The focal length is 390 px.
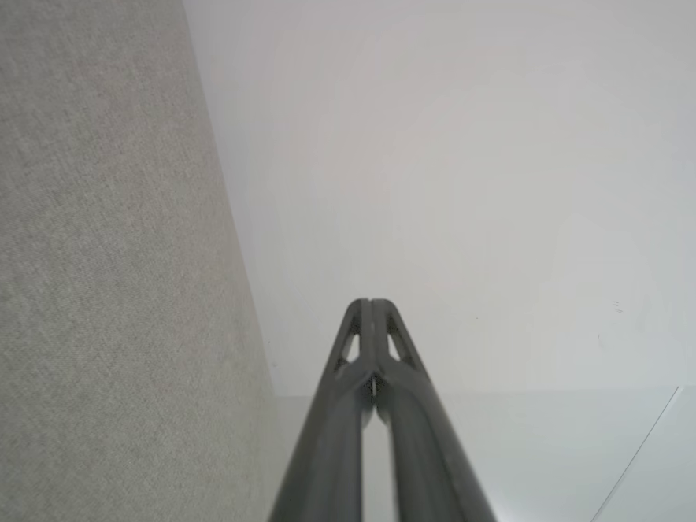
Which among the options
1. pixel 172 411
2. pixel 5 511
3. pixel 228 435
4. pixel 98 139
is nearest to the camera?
pixel 5 511

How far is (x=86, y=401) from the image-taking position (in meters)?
0.20

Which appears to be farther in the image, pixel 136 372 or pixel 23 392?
pixel 136 372

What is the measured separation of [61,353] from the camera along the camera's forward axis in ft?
0.59

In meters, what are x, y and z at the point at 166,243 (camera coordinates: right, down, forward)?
(-0.123, -0.012, 0.270)

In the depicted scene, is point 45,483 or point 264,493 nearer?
point 45,483

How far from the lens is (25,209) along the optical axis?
0.16 m

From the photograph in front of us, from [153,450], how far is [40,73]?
0.21m

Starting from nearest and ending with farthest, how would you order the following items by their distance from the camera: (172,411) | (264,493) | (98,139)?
(98,139), (172,411), (264,493)

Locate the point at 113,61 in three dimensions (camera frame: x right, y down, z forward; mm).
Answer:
(-134, -114, 222)

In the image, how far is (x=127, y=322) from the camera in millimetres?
226

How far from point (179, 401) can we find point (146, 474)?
1.97 inches

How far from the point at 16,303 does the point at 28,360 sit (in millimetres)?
24

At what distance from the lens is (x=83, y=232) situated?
0.640 ft

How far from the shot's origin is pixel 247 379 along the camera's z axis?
43.2 cm

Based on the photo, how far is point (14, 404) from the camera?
0.16m

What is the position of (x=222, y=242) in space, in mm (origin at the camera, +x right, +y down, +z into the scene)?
(-121, -18, 380)

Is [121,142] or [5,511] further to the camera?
[121,142]

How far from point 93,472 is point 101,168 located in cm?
15.5

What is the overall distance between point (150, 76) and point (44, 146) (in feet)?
0.37

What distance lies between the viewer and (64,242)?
0.18m

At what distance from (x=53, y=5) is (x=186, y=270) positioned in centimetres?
17.3

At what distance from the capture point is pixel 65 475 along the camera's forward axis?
0.600 feet
